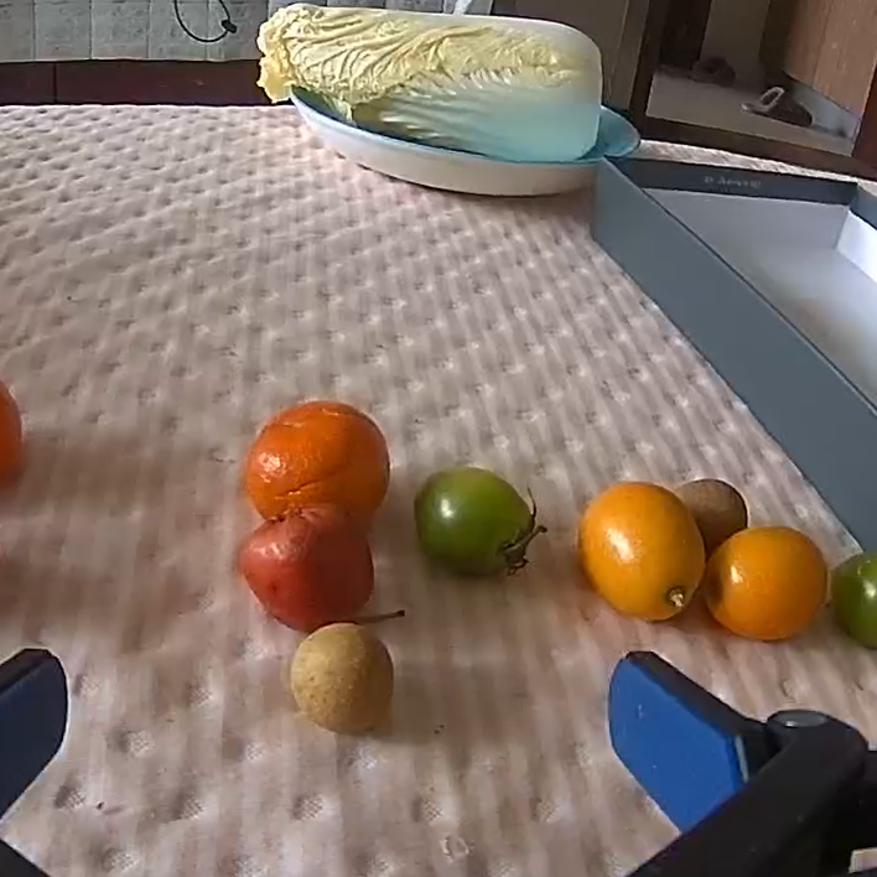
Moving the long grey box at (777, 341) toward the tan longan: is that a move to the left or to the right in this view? left
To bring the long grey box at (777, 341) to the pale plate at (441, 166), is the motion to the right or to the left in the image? left
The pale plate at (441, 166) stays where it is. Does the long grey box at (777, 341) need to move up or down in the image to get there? up
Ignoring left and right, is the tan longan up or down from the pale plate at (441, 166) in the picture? down
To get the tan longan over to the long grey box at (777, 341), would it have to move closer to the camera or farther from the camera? farther
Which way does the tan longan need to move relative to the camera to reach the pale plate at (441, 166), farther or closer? farther
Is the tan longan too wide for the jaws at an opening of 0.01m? yes
